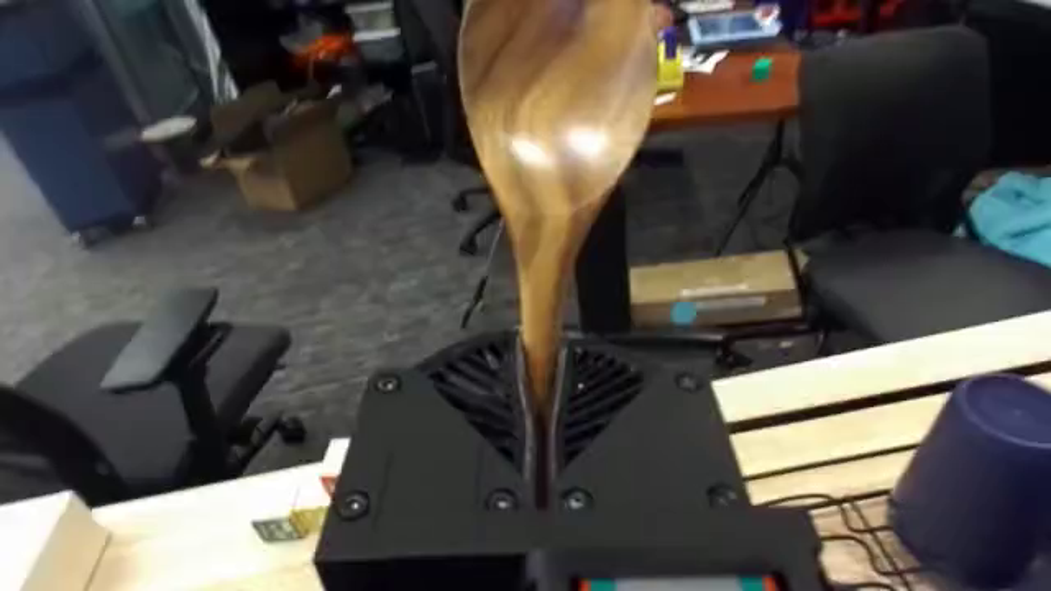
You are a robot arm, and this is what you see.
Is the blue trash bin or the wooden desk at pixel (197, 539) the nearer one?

the wooden desk

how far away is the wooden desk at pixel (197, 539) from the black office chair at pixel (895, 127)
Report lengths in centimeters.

approx. 132.5 centimeters

